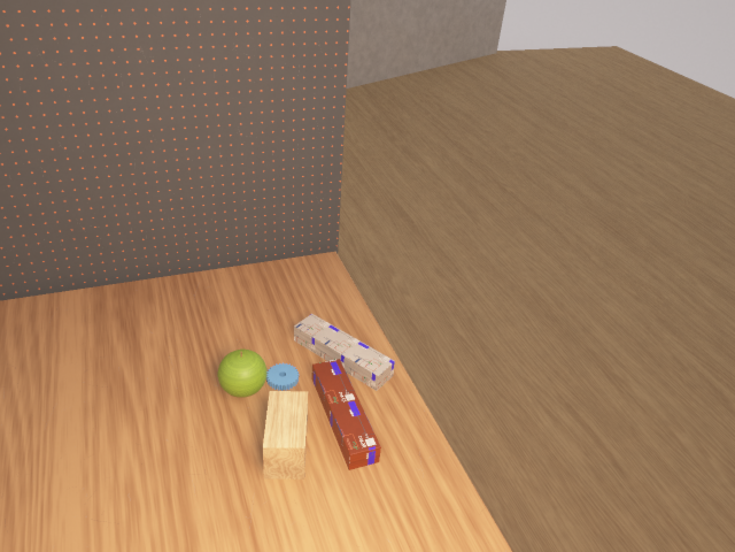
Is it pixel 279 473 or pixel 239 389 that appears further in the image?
pixel 239 389

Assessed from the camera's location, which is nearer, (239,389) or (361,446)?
(361,446)

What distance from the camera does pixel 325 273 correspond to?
129.0cm

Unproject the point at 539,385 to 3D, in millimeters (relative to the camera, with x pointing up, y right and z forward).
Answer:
(-396, 620, 2238)

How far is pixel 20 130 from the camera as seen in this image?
1.008m

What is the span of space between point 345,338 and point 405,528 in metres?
0.347

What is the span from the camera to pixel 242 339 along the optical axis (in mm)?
1107

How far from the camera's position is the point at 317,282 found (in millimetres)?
1262

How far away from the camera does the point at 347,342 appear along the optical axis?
42.03 inches

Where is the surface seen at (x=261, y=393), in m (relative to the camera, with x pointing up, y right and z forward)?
(-0.191, -0.172, 1.005)

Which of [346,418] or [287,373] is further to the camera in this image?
[287,373]

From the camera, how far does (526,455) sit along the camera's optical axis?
1977 millimetres

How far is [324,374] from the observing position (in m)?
1.001

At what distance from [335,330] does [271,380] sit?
0.146m

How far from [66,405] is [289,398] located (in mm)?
355

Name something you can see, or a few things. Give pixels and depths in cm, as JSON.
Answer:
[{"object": "block", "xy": [285, 435], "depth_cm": 85.6}, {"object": "gear", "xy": [283, 376], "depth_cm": 104.0}, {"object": "box", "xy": [346, 414], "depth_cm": 93.5}]

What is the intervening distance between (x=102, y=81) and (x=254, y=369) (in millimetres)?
530

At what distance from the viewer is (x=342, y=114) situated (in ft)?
3.924
